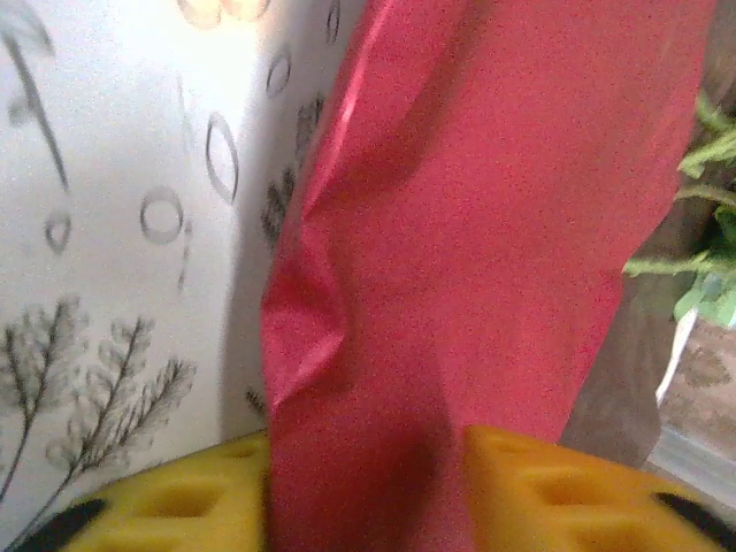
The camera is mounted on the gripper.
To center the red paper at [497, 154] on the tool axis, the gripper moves 2.6 centimeters to the right and 5.4 centimeters up.
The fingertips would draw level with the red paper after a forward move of 2.9 centimeters.
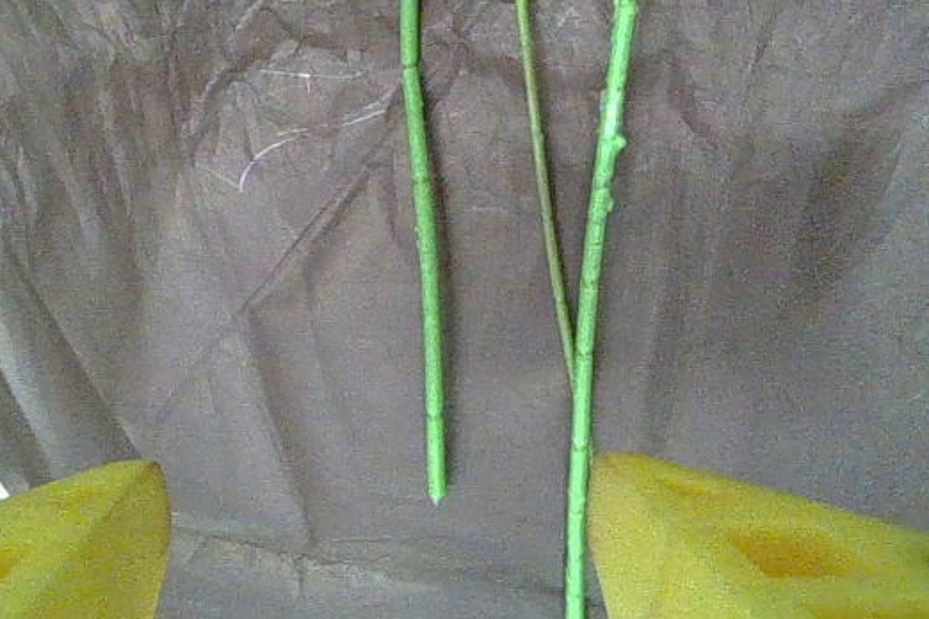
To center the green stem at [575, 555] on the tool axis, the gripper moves 6.4 centimeters to the right and 11.5 centimeters down.
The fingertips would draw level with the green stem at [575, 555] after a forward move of 8.3 centimeters.
